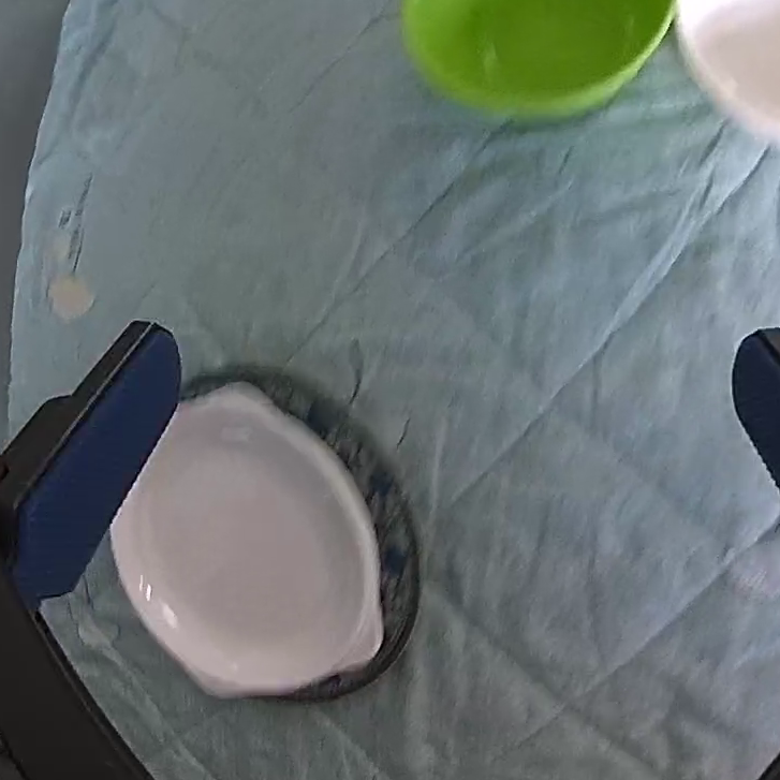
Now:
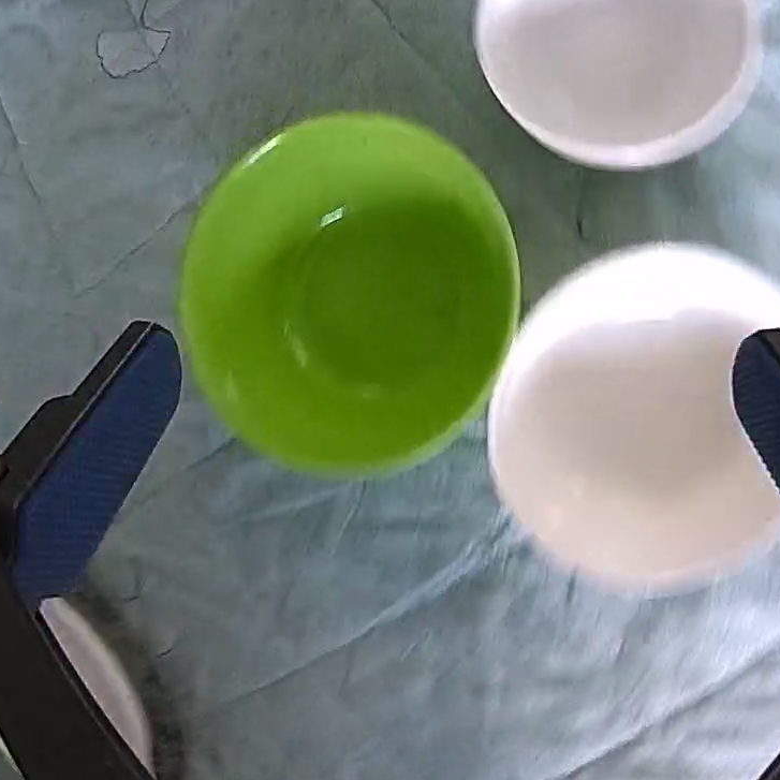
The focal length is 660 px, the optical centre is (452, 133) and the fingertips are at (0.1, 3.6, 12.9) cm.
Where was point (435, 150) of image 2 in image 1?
out of view
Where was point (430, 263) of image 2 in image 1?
out of view
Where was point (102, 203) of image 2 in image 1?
[289, 45]
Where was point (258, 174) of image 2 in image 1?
out of view
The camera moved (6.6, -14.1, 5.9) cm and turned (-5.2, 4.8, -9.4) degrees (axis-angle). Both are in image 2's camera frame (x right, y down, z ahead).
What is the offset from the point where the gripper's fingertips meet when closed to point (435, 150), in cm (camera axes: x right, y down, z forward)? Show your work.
Same point in image 1: out of view, so can't triangulate
Depth by eye: about 24.3 cm
Right of the camera = (x - centre x) * depth / focal length = (435 - 452) * 24.3 / 660 = -0.6 cm
Down from the camera = (y - centre y) * depth / focal length = (150 - 133) * 24.3 / 660 = 0.6 cm
Offset = (right, down, depth) - fingertips = (-0.6, 0.6, 24.3) - (0.1, 3.6, 12.9) = (-0.7, -3.0, 11.4) cm
Between the fingers? no
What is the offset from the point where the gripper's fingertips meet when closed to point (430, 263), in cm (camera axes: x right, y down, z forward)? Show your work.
Same point in image 1: out of view, so can't triangulate
Depth by eye: about 25.9 cm
Right of the camera = (x - centre x) * depth / focal length = (430 - 452) * 25.9 / 660 = -0.9 cm
Down from the camera = (y - centre y) * depth / focal length = (263 - 133) * 25.9 / 660 = 5.1 cm
Offset = (right, down, depth) - fingertips = (-0.9, 5.1, 25.9) - (0.1, 3.6, 12.9) = (-1.0, 1.5, 13.0) cm
Between the fingers? no
